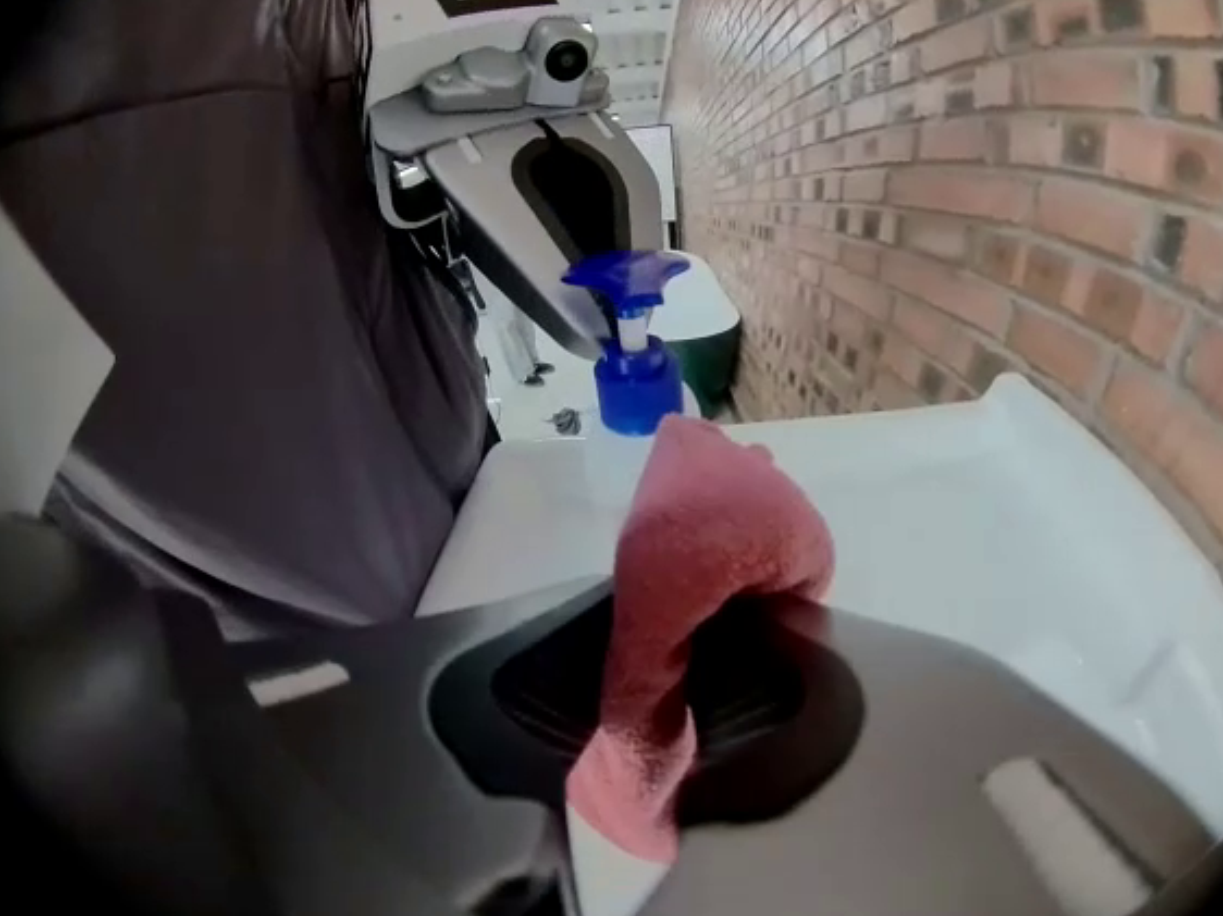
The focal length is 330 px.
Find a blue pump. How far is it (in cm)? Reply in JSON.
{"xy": [636, 373], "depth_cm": 11.1}
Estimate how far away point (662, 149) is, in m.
2.733
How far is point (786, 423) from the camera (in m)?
0.259
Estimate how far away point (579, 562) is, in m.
0.196
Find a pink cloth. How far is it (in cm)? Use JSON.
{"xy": [719, 527], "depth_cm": 7.7}
